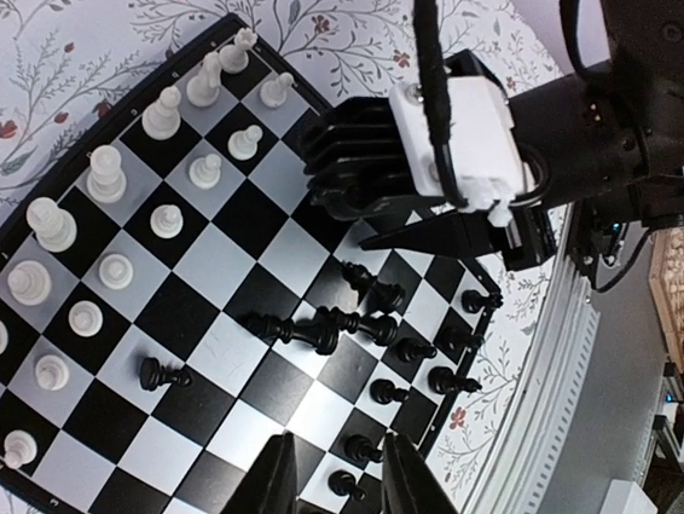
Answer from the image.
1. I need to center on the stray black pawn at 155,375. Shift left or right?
left
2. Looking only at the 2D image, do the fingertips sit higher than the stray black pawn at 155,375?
no
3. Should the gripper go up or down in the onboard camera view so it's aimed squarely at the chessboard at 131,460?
down
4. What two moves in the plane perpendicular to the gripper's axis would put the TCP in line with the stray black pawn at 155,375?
3.2 inches left; 1.4 inches down
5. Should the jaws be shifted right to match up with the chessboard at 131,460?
no
